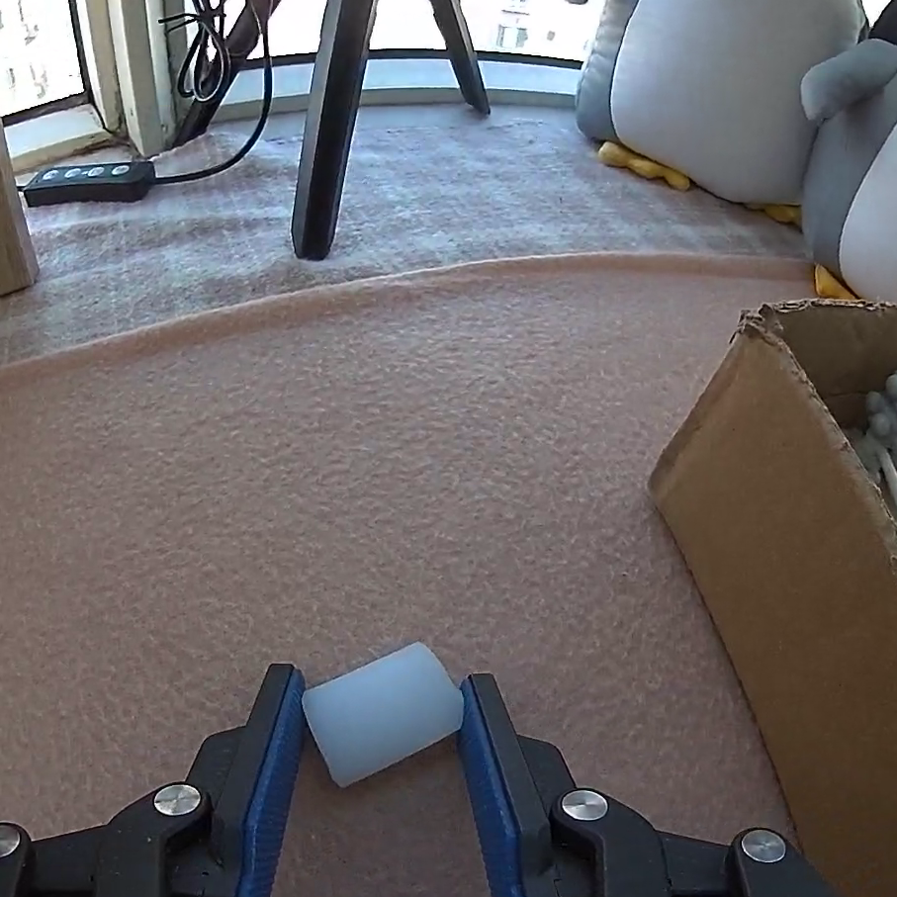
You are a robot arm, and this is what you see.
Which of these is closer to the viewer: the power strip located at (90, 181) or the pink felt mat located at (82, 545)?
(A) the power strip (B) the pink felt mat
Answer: B
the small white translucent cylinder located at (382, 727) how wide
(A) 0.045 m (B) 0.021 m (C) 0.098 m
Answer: B
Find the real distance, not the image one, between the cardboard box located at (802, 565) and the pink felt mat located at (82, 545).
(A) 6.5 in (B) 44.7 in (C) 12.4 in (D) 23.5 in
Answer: A
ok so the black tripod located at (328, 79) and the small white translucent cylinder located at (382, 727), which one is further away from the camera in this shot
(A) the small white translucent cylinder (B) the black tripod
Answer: B
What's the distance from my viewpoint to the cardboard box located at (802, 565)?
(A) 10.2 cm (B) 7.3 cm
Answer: A
